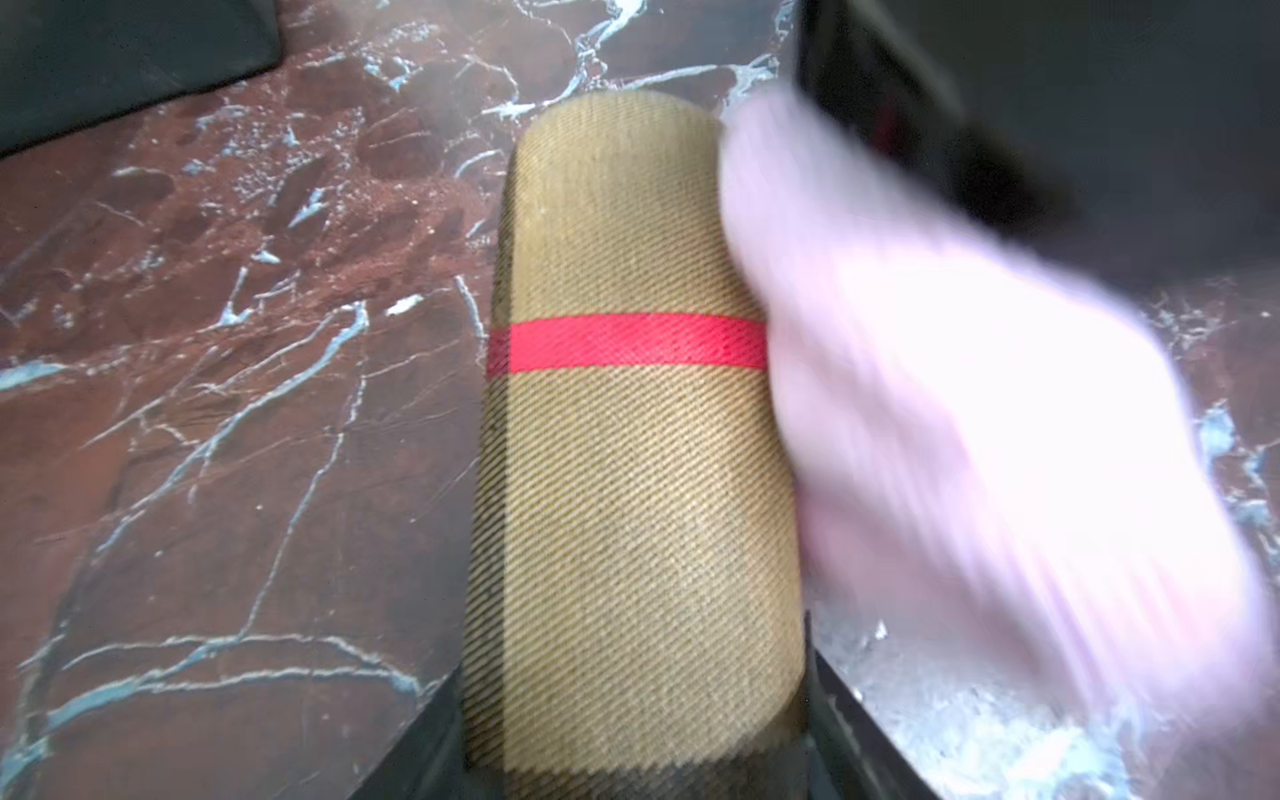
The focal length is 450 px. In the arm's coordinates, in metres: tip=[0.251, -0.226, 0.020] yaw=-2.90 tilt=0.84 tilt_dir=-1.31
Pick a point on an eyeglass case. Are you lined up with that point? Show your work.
Eyeglass case: at (637, 486)
Going straight down, the gripper lands at: (640, 642)
Offset right in the image ≈ 0.000 m
Offset up in the image ≈ 0.026 m
Image right, in the arm's axes = (cos(yaw), sin(yaw)) = (cos(-2.90), sin(-2.90)) = (-0.971, -0.239)
Image up, in the arm's axes = (-sin(yaw), cos(yaw)) = (0.239, -0.971)
Move = offset right × image right + offset up × image up = 0.000 × (-0.971, -0.239) + 0.026 × (0.239, -0.971) = (0.006, -0.025) m
Goal = tip + move = (0.251, -0.226) + (0.006, -0.025) = (0.257, -0.251) m
Distance to move = √(0.006² + (-0.025)²) = 0.026 m
Lined up (within 0.02 m)? 0.026 ≥ 0.02, so no
